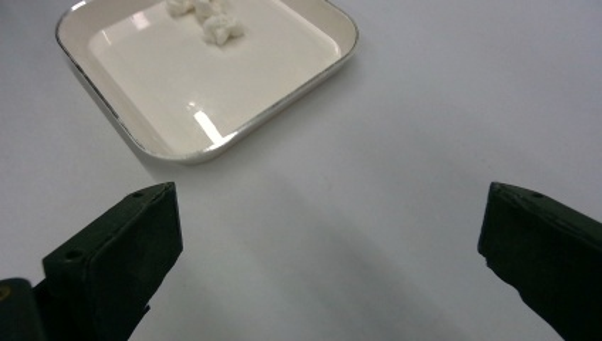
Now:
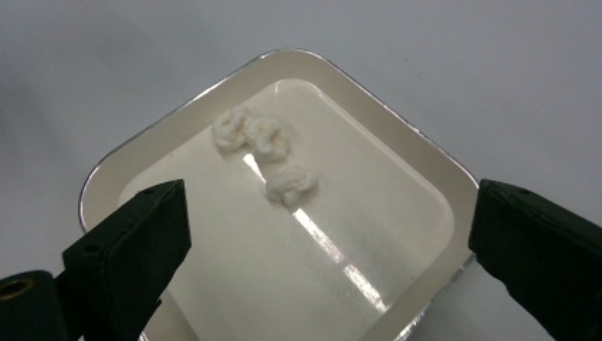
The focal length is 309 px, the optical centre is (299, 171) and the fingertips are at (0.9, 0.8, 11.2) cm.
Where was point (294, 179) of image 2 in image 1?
[223, 19]
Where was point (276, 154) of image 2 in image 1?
[212, 10]
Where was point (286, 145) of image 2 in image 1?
[221, 7]
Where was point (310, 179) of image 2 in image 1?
[235, 21]
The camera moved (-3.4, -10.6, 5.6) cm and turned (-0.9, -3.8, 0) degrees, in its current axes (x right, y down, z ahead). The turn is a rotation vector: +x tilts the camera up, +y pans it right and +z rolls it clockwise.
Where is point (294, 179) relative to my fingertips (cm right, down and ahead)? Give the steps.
Same point in image 1: (223, 19)
Lens distortion: small
With the camera's turn undone = (223, 19) rotated by (0.9, 3.8, 0) degrees = (244, 15)
Parallax in y = 15 - 179 = -164 px
Pixels from centre = 15 - 171 = -156 px
Depth = (focal length · move down - pixels from centre · move ahead) / parallax = (309 · (-10.6) - (-156) · 5.6) / (-164) = (-3275.4 - (-873.6)) / (-164) = -2401.8 / (-164) = 14.6 cm
Right of the camera = (x - centre x) · depth / focal length = (294 - 299) · 14.6 / 309 = -0.2 cm
Down from the camera = (y - centre y) · depth / focal length = (179 - 171) · 14.6 / 309 = 0.4 cm
Offset = (right, down, depth) - fingertips = (-0.2, 0.4, 14.6) - (0.9, 0.8, 11.2) = (-1.1, -0.4, 3.4) cm
Would the fingertips close on that exact spot? no
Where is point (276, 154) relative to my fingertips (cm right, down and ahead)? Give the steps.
Same point in image 1: (212, 10)
Lens distortion: small
With the camera's turn undone = (212, 10) rotated by (0.9, 3.8, 0) degrees = (233, 6)
Parallax in y = 6 - 154 = -148 px
Pixels from centre = 6 - 171 = -165 px
Depth = (focal length · move down - pixels from centre · move ahead) / parallax = (309 · (-10.6) - (-165) · 5.6) / (-148) = (-3275.4 - (-924)) / (-148) = -2351.4 / (-148) = 15.9 cm
Right of the camera = (x - centre x) · depth / focal length = (276 - 299) · 15.9 / 309 = -1.2 cm
Down from the camera = (y - centre y) · depth / focal length = (154 - 171) · 15.9 / 309 = -0.9 cm
Offset = (right, down, depth) - fingertips = (-1.2, -0.9, 15.9) - (0.9, 0.8, 11.2) = (-2.1, -1.7, 4.7) cm
Would the fingertips close on that exact spot? no
